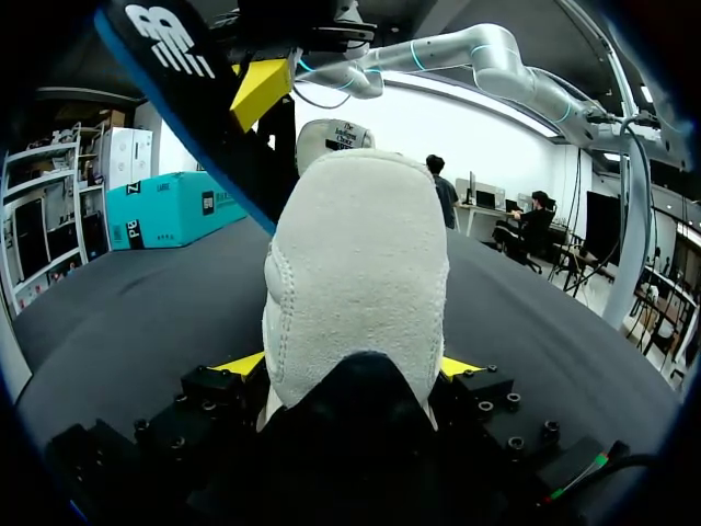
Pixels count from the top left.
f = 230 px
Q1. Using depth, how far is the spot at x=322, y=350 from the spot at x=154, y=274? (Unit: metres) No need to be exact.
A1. 0.33 metres

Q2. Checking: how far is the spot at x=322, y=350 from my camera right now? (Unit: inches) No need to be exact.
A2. 3 inches

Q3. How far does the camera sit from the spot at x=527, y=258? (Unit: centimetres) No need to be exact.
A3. 265 centimetres

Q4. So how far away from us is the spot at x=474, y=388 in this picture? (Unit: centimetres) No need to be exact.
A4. 6 centimetres

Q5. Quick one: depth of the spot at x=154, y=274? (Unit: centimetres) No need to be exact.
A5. 26 centimetres

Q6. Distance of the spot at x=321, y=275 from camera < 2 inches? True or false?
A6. false

